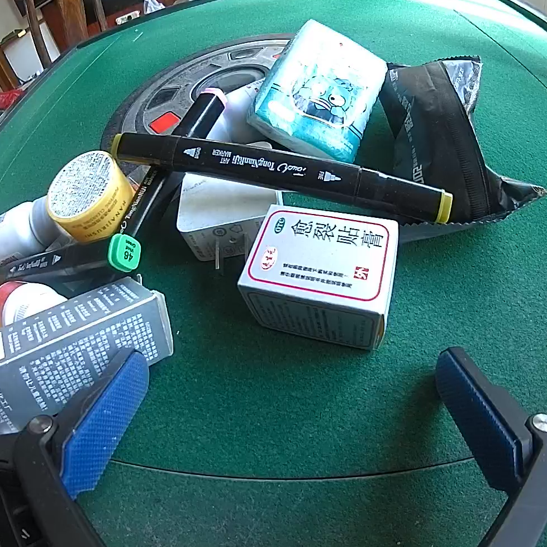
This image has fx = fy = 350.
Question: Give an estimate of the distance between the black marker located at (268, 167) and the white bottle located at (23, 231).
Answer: Roughly 154 millimeters.

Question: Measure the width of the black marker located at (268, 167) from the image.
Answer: Maybe 14 millimeters.

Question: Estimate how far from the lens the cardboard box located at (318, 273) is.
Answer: I'd say 102 millimeters.

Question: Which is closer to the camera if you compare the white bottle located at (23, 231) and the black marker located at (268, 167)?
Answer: The black marker, by the look of it.

